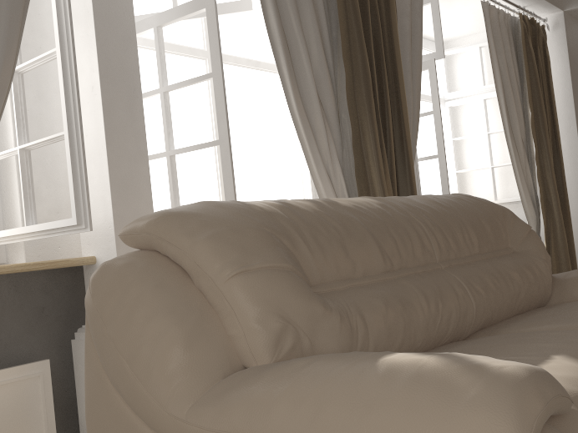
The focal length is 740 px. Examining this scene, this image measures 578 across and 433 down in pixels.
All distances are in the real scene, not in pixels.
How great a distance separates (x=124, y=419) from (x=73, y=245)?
5.16 ft

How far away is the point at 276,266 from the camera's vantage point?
5.15 ft

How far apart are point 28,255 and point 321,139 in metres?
1.28

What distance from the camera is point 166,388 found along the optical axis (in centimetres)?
143

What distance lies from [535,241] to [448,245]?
0.64 metres

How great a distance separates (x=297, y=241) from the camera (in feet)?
5.69

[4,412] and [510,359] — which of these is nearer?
[510,359]

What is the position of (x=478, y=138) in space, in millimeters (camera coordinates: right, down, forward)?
(1553, -638, 6097)

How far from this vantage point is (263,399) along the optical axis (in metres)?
1.30

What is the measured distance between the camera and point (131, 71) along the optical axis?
9.29ft

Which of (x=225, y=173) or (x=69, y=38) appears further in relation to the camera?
(x=225, y=173)

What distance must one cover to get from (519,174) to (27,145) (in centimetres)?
355

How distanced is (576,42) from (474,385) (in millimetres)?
5387

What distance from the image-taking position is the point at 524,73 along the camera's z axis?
5.35 m

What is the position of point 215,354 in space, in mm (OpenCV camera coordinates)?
(-148, 277, 1478)

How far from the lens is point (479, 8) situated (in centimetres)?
535

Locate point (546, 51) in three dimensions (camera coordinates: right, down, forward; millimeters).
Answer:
(1909, -1225, 5508)

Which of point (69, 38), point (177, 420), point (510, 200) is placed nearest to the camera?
point (177, 420)

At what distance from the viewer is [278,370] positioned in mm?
1361

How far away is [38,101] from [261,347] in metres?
1.86

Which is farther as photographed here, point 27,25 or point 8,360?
point 27,25

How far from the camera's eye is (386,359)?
1.27m

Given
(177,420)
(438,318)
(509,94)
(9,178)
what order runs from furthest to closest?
(509,94) → (9,178) → (438,318) → (177,420)
